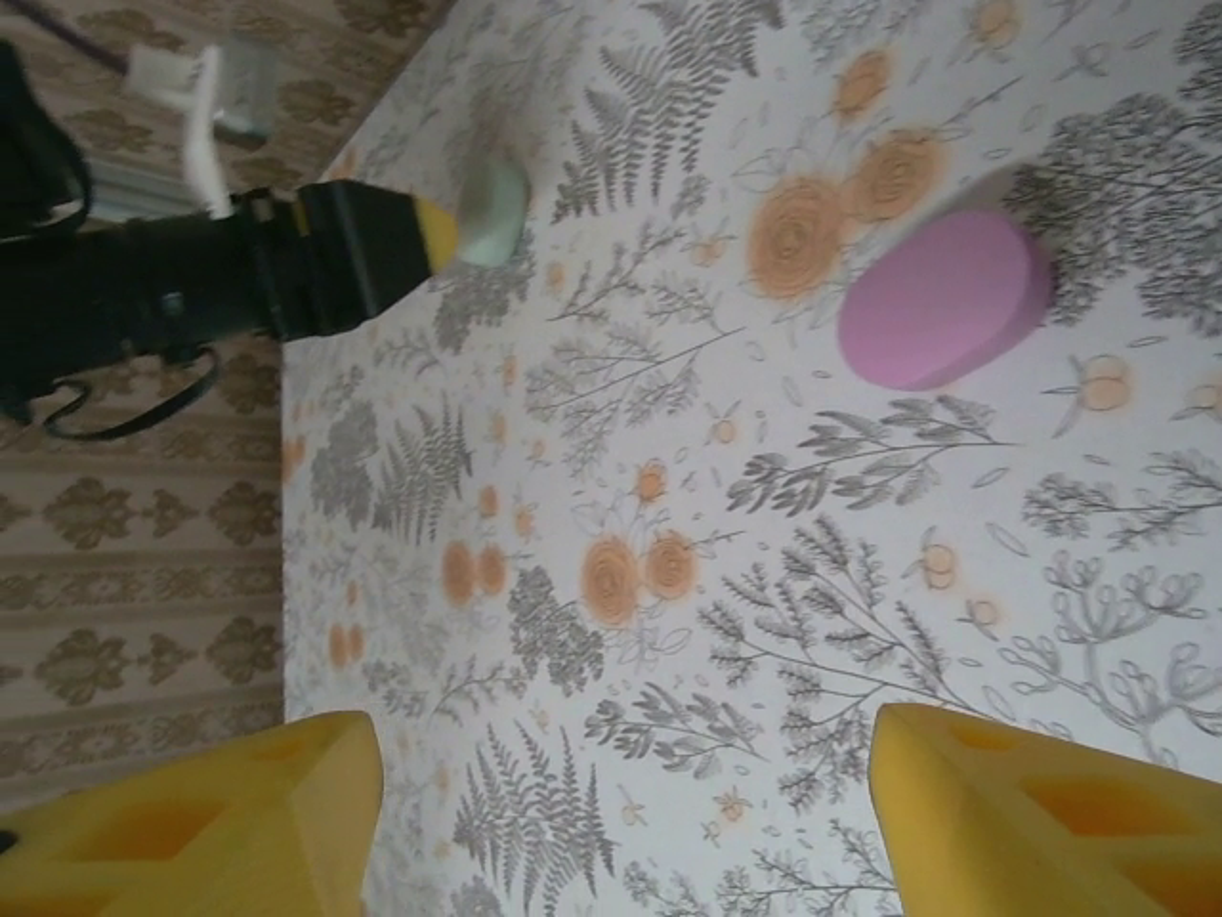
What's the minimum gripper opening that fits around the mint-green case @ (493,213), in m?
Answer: around 0.040 meters
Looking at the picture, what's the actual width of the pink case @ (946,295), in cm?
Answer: around 5.8 centimeters
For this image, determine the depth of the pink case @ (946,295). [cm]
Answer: around 20.8 centimeters
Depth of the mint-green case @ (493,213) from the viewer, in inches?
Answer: around 16.0 inches
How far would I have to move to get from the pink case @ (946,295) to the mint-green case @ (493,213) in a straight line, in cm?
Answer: around 27.0 centimeters
